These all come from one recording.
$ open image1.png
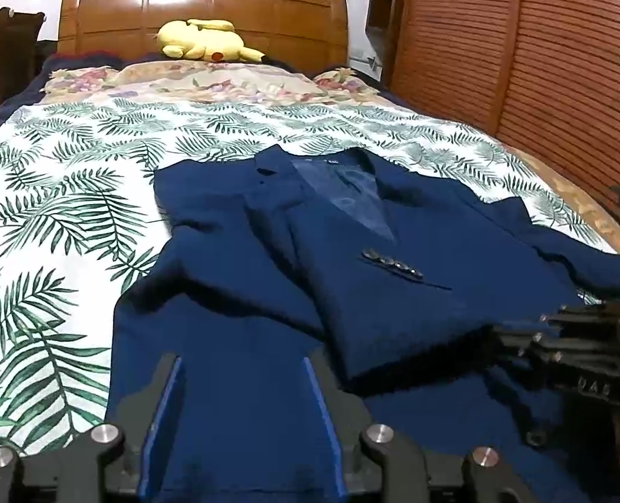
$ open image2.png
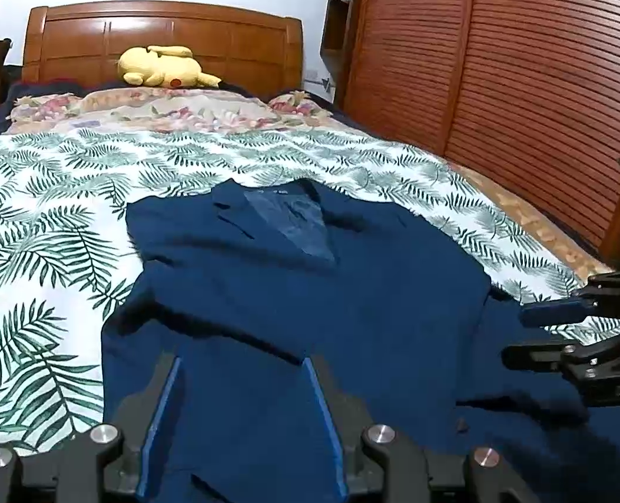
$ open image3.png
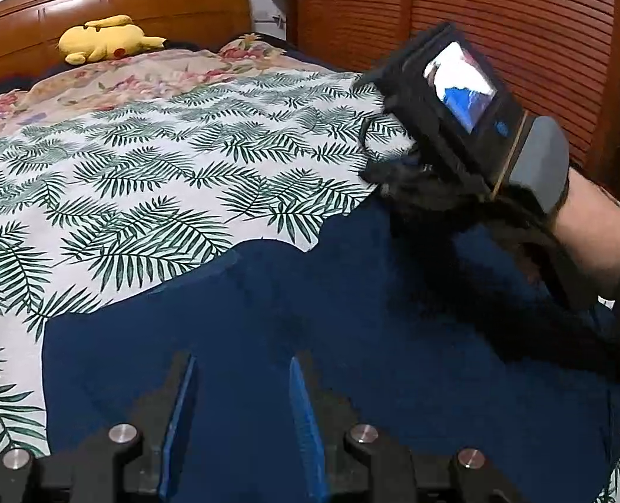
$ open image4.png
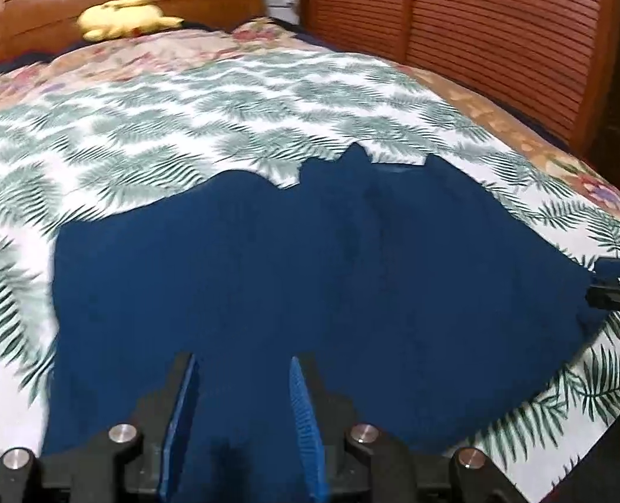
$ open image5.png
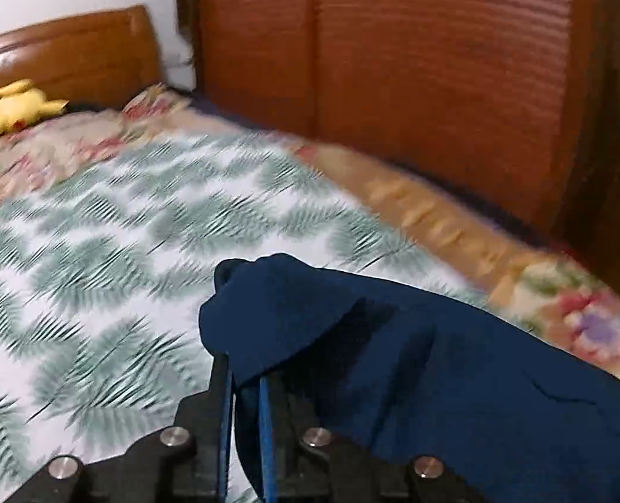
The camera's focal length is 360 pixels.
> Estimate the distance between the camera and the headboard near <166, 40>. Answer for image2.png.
57.6 in
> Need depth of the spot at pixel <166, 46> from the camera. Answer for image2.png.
58.0 in
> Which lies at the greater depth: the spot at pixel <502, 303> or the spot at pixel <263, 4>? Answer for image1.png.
The spot at pixel <263, 4>
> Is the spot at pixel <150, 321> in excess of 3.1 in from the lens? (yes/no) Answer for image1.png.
Yes
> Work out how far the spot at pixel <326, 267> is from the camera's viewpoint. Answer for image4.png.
12.5 in
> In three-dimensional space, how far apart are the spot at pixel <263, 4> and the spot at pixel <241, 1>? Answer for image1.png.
4.4 in
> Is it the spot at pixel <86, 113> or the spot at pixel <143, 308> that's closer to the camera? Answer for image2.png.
The spot at pixel <143, 308>
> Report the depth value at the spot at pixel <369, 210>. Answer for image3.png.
16.9 in
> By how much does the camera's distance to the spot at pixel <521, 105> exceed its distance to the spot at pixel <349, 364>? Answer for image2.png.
24.3 in
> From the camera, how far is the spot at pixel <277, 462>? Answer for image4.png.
6.8 in
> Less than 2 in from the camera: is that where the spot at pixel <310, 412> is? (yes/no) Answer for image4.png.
No
